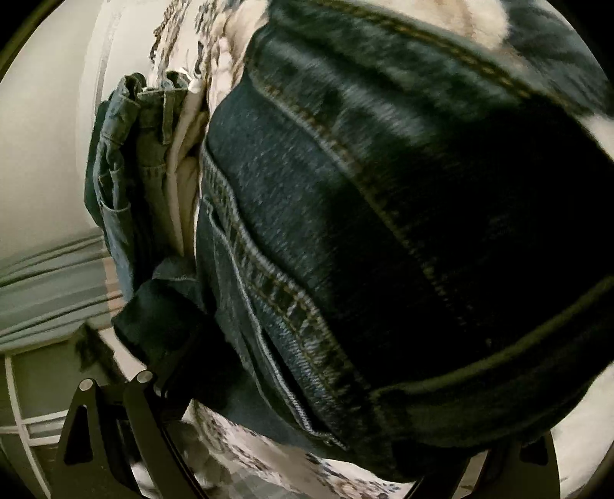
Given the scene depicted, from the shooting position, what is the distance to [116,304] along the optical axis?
1161mm

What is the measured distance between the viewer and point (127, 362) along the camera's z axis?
105.9cm

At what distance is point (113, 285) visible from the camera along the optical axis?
46.47 inches

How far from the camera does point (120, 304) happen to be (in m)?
1.179
